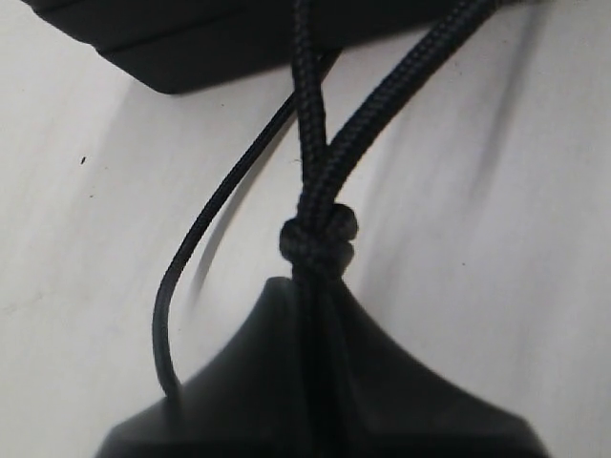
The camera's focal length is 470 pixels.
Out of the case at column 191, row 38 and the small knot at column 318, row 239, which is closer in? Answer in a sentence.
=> It's the small knot.
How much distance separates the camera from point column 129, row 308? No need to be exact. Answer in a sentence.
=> It's 27 centimetres away.
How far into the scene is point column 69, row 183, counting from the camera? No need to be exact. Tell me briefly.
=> Approximately 29 centimetres.
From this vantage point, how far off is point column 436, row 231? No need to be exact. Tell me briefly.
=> 23 centimetres from the camera.
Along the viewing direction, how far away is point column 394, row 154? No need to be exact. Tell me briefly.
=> Somewhere near 24 centimetres.
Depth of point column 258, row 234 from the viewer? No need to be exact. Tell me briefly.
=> 26 centimetres from the camera.
